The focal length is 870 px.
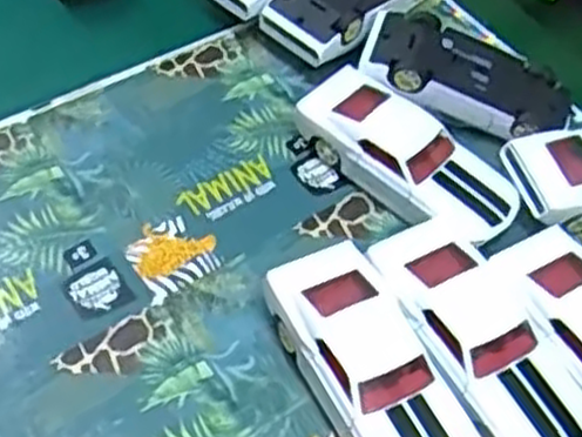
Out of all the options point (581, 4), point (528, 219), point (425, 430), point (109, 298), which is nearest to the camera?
point (425, 430)

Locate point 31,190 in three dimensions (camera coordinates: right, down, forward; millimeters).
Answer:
(-138, -15, 459)

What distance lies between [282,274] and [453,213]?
0.103 m

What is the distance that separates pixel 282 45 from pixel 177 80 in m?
0.070

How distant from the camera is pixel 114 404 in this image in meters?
0.396

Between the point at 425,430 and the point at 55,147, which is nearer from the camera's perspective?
the point at 425,430

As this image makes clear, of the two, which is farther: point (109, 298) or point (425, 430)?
point (109, 298)

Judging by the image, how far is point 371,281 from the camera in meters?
0.423

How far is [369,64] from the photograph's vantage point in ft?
1.665

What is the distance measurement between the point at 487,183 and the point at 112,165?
0.208m

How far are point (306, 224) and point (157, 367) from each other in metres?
0.114

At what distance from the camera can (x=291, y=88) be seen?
1.753ft

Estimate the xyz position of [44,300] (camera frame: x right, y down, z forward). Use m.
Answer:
(-0.121, 0.040, 0.423)

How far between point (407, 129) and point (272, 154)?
0.078 meters

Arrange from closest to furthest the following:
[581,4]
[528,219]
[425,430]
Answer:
[425,430]
[528,219]
[581,4]

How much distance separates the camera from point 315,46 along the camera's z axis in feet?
1.701

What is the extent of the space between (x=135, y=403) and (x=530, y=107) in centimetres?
28.9

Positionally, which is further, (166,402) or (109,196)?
(109,196)

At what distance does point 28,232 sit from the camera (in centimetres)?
44.5

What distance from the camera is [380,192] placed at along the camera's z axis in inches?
19.16

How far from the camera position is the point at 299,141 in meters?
0.505

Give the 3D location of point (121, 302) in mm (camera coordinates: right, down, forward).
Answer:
(-83, 41, 427)

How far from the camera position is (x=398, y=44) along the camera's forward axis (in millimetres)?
512
